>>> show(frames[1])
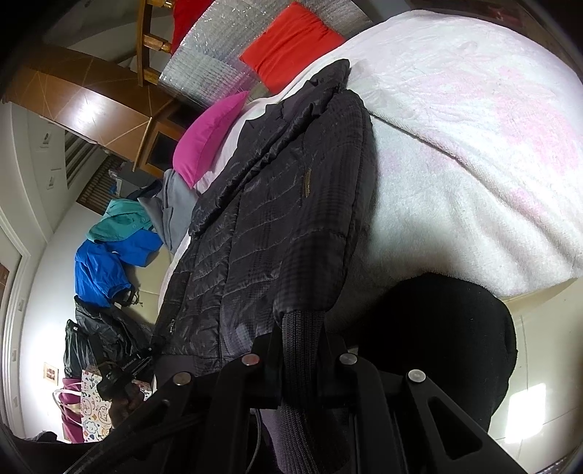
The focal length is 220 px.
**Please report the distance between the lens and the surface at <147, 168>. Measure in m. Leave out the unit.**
1.060

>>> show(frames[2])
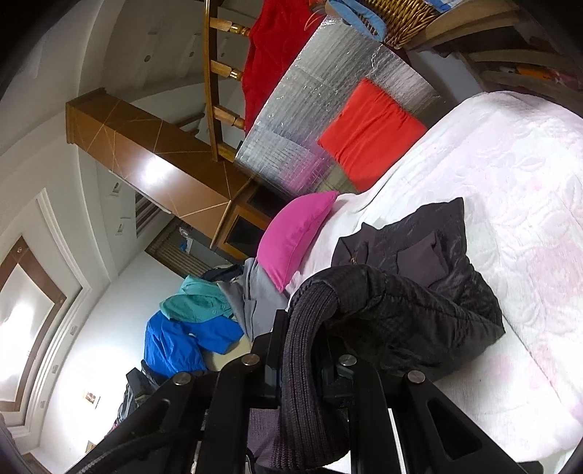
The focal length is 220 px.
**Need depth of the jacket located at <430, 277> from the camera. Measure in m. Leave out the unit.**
0.264

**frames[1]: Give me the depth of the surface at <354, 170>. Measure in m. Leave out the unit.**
0.147

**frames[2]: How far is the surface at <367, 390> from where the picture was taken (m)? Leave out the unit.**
0.062

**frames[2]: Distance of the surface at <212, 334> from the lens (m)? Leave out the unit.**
0.879

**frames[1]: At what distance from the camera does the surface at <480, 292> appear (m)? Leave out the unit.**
0.093

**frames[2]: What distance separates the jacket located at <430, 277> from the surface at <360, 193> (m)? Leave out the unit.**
0.629

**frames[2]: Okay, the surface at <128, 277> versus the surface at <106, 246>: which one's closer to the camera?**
surface at <106, 246>

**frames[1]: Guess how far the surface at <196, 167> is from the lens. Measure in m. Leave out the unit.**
0.667

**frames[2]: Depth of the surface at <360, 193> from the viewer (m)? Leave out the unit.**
0.824

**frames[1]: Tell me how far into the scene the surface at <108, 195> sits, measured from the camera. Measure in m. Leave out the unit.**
2.988

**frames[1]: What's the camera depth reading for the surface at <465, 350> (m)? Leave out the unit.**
0.087

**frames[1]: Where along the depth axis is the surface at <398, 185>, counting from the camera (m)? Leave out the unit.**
0.158

